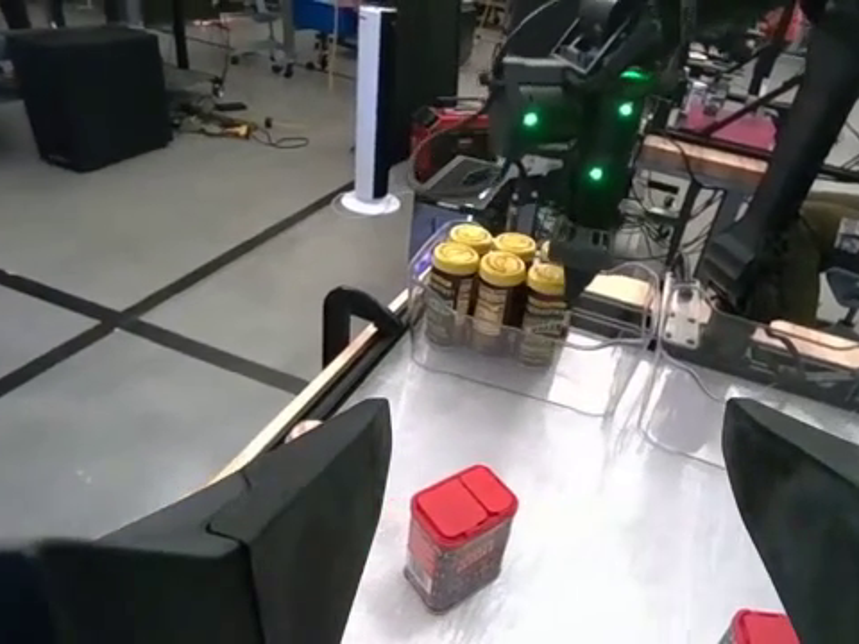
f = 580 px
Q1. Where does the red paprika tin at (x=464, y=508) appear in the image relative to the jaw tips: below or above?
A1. below

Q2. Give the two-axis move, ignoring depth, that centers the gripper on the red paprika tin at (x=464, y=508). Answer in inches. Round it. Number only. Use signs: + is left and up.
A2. (+2, -7)

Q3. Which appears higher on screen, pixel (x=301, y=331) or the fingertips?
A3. pixel (x=301, y=331)

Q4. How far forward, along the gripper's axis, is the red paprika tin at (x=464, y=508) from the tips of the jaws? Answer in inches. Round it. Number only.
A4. 9

